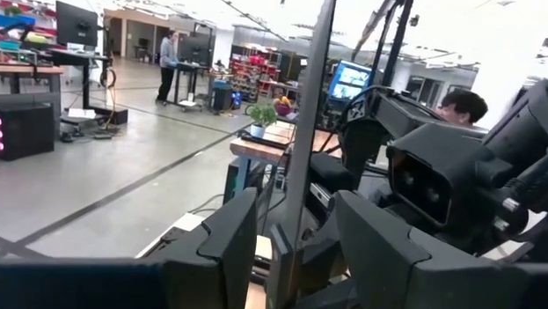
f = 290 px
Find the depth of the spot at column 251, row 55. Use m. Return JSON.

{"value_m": 5.24}

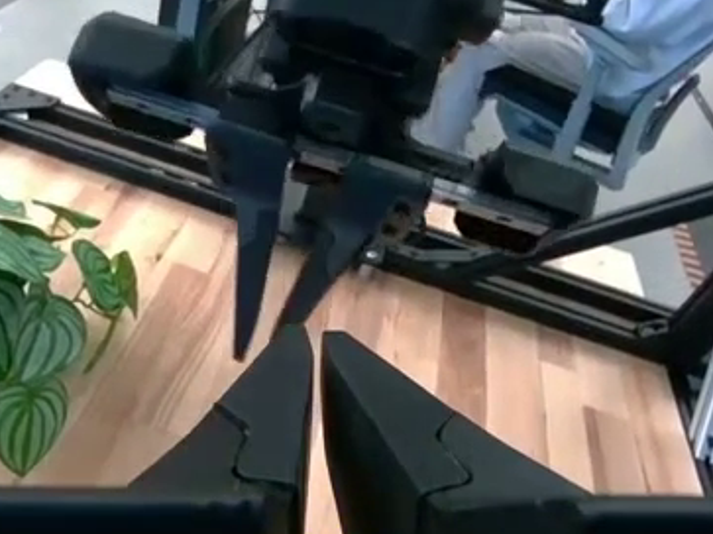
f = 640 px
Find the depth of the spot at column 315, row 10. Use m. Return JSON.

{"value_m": 0.18}

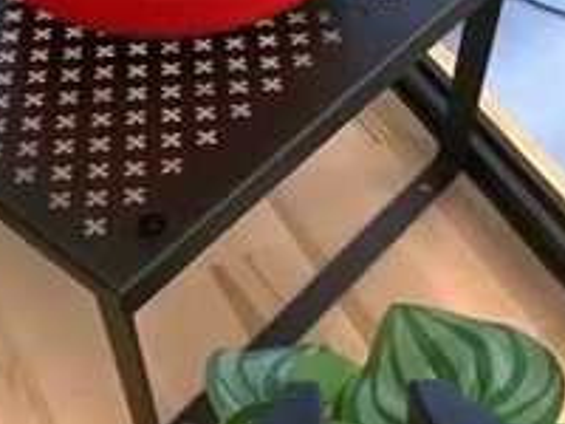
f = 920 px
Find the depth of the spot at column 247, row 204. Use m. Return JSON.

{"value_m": 0.29}

